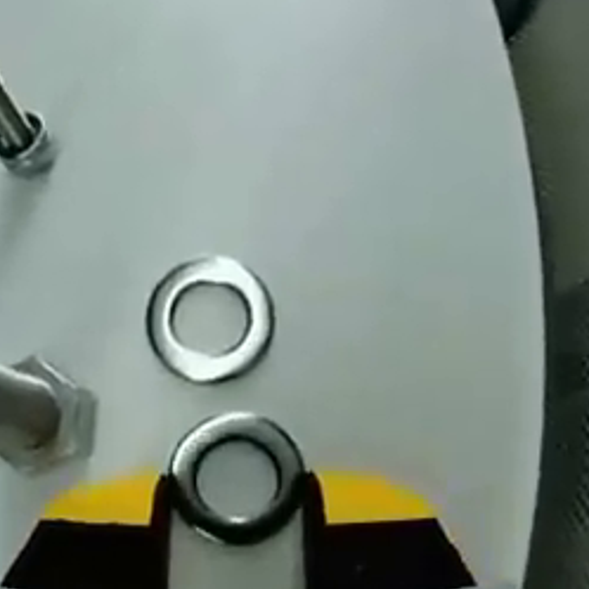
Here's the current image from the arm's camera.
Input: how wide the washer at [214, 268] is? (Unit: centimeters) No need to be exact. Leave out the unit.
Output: 4
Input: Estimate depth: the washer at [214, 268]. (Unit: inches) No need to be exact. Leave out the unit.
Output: 6
